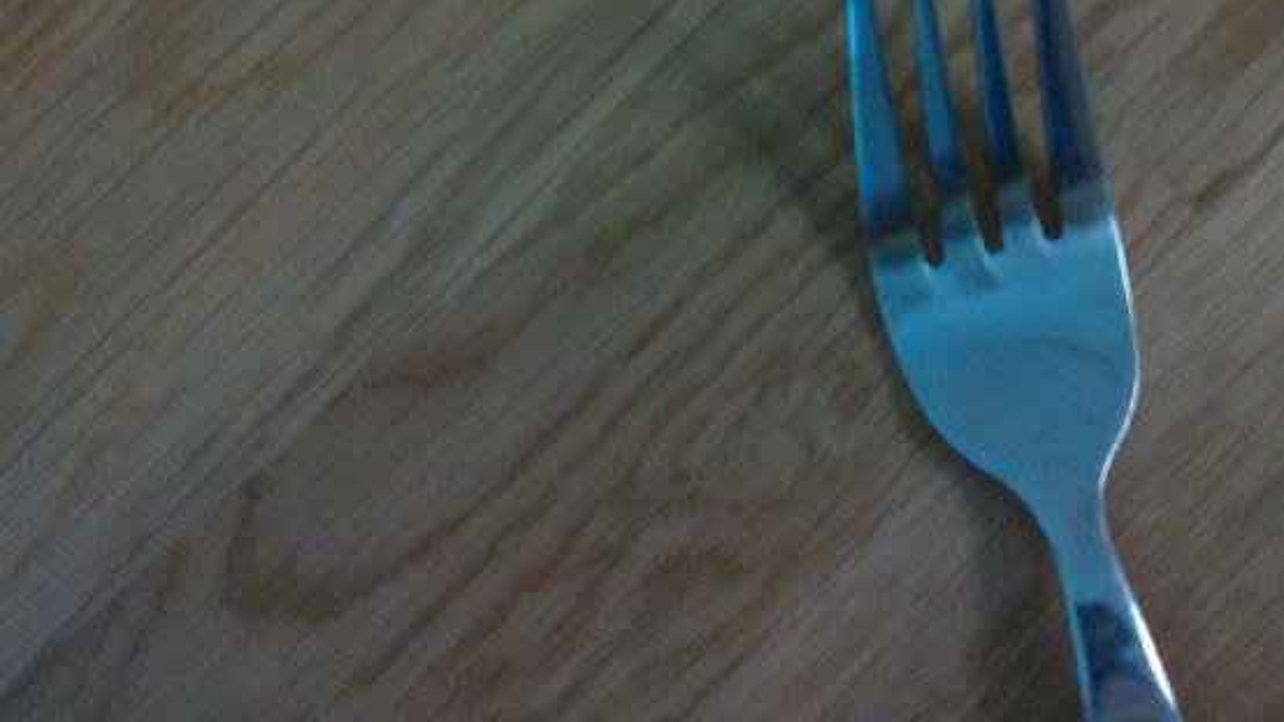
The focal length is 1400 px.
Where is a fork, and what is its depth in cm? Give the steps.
Location: (1013, 337)
Endpoints: (893, 340), (1127, 290)
Apparent size = sqrt((1127 - 893)^2 + (340 - 290)^2) = 239 px
Physical size ≈ 2.6 cm
Depth = focal length * physical size / apparent size = 1400 * 2.6 / 239 = 15.2 cm
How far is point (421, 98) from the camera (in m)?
0.16
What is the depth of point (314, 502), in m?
0.15
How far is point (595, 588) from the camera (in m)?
0.15
